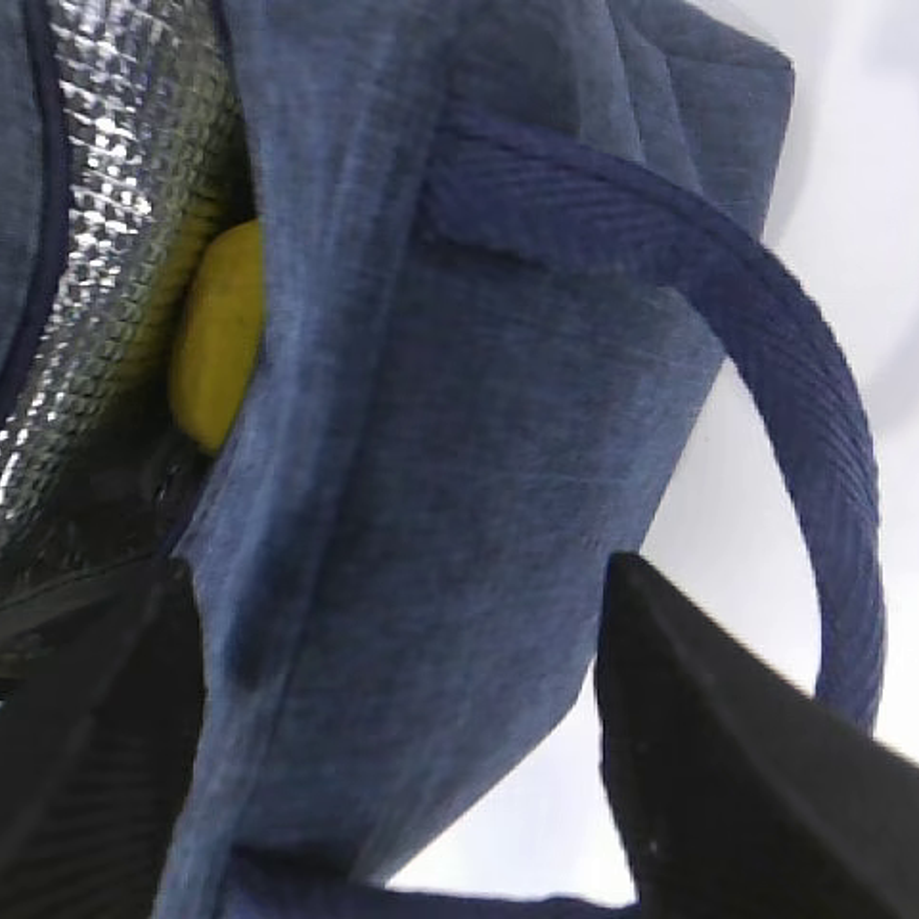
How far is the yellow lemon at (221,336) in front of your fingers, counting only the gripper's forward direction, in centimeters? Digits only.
12
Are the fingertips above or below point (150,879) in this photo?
above
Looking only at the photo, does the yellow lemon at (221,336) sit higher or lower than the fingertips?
higher
